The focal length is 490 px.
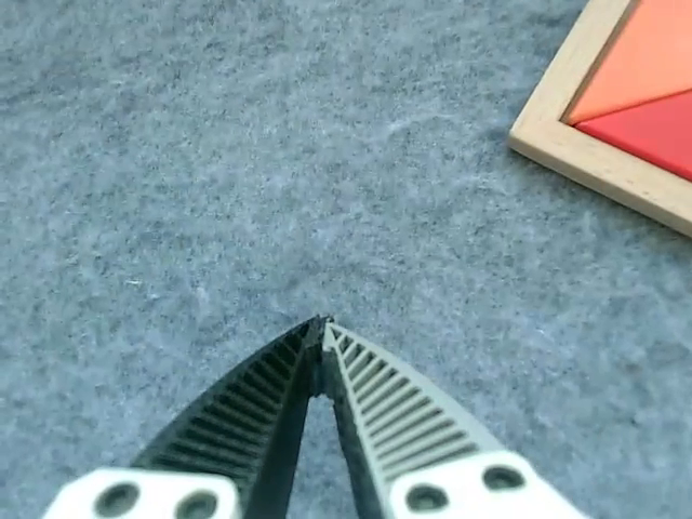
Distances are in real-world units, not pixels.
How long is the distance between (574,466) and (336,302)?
0.075 meters

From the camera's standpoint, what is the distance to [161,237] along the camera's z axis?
0.526ft

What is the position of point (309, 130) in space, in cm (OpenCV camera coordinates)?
(-1.1, -4.1, 15.6)

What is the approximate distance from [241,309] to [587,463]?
4.07 inches

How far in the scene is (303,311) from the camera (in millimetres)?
146

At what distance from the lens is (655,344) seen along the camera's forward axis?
0.125 metres

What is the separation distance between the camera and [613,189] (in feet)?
0.418

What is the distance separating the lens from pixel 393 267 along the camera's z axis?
143 millimetres

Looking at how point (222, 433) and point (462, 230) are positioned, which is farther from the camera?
point (462, 230)

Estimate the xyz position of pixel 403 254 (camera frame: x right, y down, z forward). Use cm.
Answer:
(1.7, -0.1, 14.3)

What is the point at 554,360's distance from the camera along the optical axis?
130 mm

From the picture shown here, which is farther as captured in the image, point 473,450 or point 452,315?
point 452,315

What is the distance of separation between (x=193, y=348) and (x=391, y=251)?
6.8cm

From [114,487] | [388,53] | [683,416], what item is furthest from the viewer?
[388,53]

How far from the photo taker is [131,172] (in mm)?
167

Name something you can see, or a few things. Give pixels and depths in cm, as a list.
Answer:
- orange triangle (650, 55): 13.0 cm
- red triangle (659, 130): 12.5 cm
- square wooden tray (588, 161): 12.8 cm

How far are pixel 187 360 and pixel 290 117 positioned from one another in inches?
3.28

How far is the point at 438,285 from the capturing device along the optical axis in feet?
0.457
